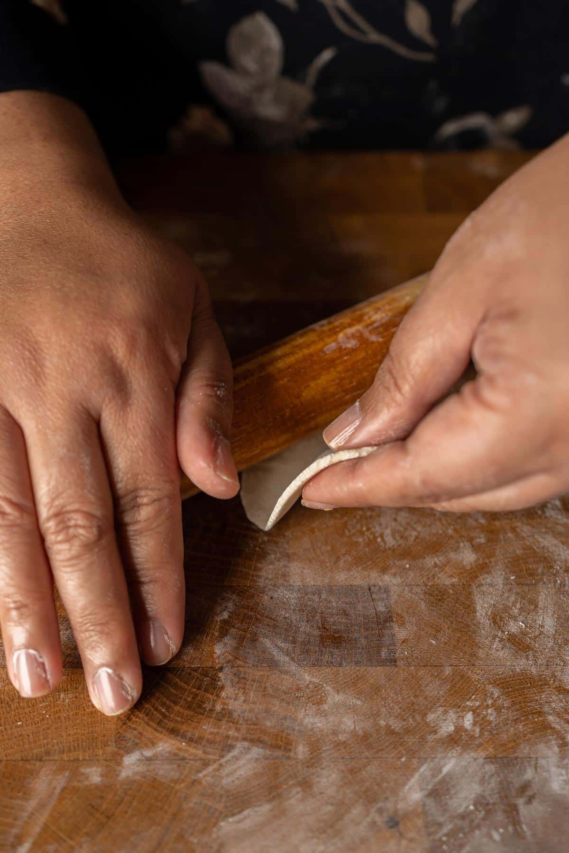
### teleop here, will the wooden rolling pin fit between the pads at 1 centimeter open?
nope

